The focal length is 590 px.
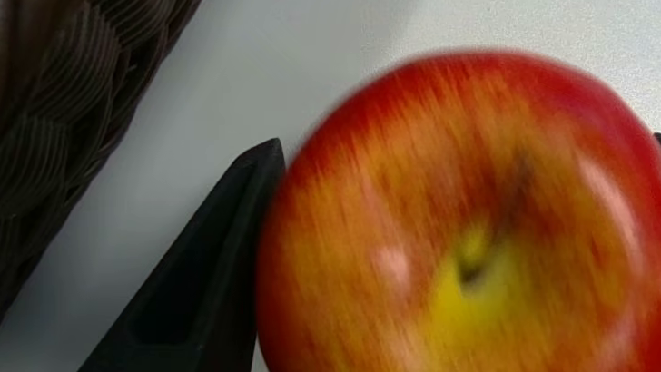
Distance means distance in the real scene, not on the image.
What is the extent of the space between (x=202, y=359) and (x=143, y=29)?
3.50 inches

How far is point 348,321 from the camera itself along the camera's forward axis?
7.7 cm

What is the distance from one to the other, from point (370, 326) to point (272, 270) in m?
0.017

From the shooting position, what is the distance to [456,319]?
0.074 metres

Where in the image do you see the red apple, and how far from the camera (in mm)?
(482, 266), 77 mm

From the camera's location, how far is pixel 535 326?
7.2 cm

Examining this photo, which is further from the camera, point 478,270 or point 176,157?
point 176,157

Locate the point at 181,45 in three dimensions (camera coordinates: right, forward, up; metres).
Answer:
(-0.039, 0.166, 0.038)

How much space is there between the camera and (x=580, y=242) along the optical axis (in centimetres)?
7.2

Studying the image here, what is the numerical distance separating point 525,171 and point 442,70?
20 mm

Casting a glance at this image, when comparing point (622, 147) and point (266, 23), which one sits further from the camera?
point (266, 23)

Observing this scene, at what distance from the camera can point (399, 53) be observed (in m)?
0.157

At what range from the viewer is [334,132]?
8.6 cm

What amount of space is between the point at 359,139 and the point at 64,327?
0.114 m

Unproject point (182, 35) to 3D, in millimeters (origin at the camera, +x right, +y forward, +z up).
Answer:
(-39, 166, 41)

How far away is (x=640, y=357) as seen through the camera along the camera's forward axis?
69 mm

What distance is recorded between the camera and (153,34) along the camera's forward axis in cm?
14.8

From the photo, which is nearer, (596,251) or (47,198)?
(596,251)
